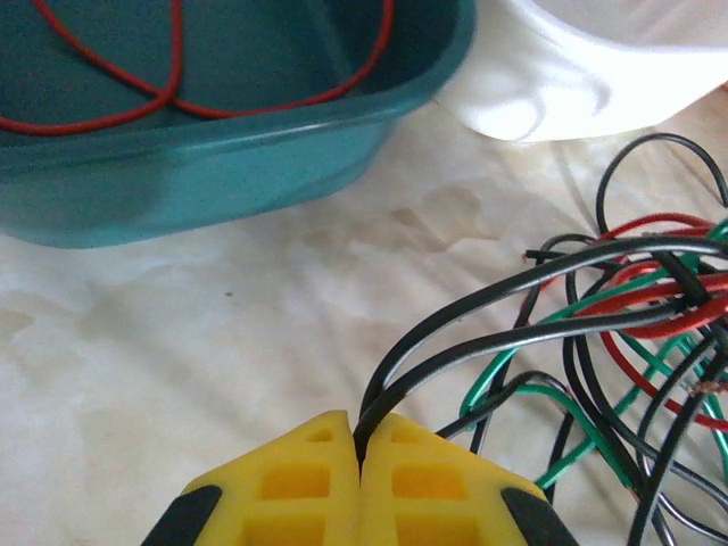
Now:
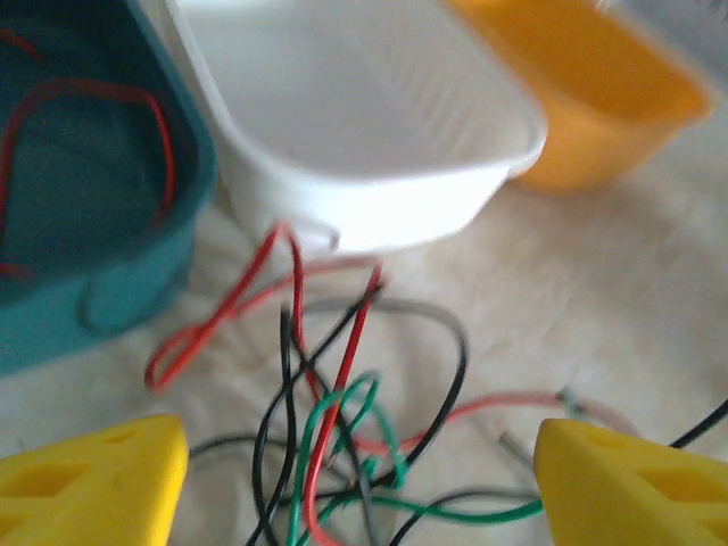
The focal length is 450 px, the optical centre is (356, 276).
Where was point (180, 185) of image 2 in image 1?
[394, 33]
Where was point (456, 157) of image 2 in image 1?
[654, 39]
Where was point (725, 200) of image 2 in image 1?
out of view
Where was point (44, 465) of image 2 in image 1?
on the gripper
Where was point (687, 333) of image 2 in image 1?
out of view
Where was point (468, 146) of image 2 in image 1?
[678, 24]
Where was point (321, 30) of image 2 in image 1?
out of view
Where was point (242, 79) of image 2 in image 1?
out of view
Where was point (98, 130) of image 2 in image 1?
out of view
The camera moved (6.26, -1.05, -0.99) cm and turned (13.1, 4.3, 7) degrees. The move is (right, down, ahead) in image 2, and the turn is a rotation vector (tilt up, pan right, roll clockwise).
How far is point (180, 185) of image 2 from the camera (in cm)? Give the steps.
Match in image 1: (394, 33)
Lens distortion: small
With the camera's turn undone = (394, 33) rotated by (-13.1, -4.3, -7) degrees = (337, 153)
Shift in x = 337 - 180 = 157 px
Pixels from centre = 337 - 356 = -19 px
Depth = (focal length × move right - pixels from centre × move ahead) / shift = (450 × 6.26 - (-19) × (-0.99)) / 157 = (2817 - 18.81) / 157 = 2798.19 / 157 = 17.8 cm
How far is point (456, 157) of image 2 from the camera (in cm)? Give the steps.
Match in image 1: (654, 39)
Lens distortion: small
With the camera's turn undone = (654, 39) rotated by (-13.1, -4.3, -7) degrees = (563, 137)
Shift in x = 563 - 456 = 107 px
Pixels from centre = 563 - 356 = 207 px
Depth = (focal length × move right - pixels from centre × move ahead) / shift = (450 × 6.26 - 207 × (-0.99)) / 107 = (2817 - (-204.93)) / 107 = 3021.93 / 107 = 28.2 cm
